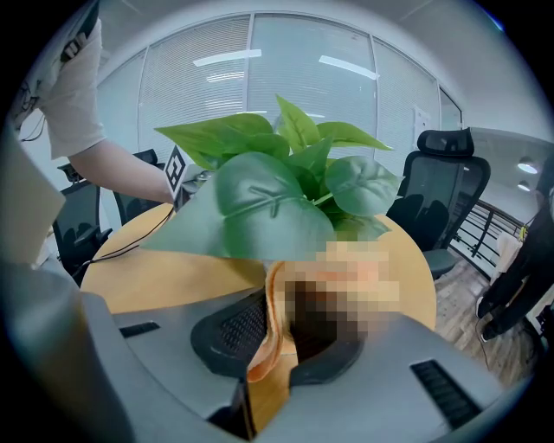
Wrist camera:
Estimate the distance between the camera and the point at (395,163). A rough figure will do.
I'd say 98 cm.
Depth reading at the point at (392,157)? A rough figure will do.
95 cm or so.
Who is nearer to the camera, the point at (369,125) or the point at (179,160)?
The nearer one is the point at (179,160).
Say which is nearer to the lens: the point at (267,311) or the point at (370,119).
It's the point at (267,311).
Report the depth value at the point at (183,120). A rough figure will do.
It's about 76 cm away.
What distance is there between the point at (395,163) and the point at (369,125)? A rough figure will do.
About 48 cm, straight-line.
